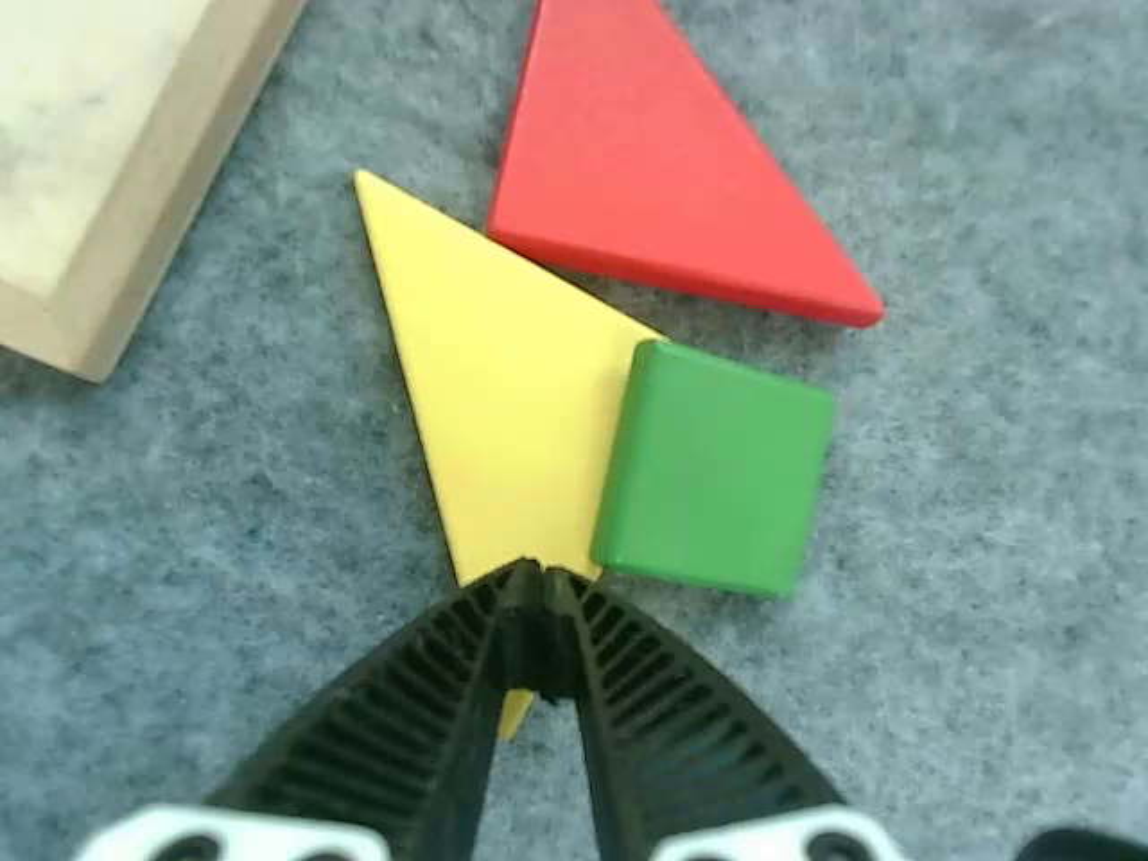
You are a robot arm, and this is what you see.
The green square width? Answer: about 3.3 cm
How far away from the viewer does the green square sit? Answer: about 12.4 cm
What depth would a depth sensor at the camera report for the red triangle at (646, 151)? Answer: about 13.6 cm
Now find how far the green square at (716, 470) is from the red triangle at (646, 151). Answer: about 5.5 cm
